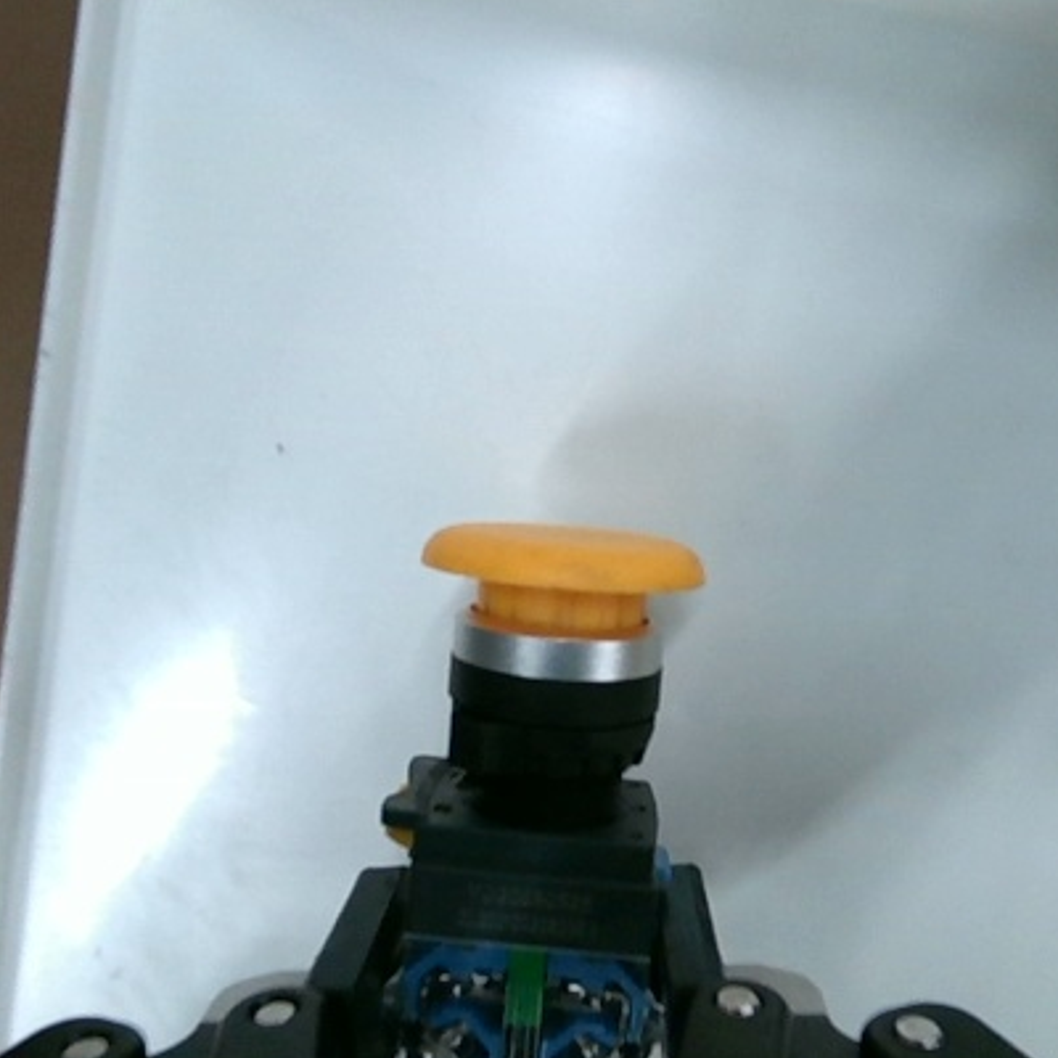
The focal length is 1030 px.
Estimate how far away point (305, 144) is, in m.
0.168
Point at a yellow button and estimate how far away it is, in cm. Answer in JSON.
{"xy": [551, 580], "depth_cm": 13.5}
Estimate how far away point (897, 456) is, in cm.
17.9
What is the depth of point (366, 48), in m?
0.165
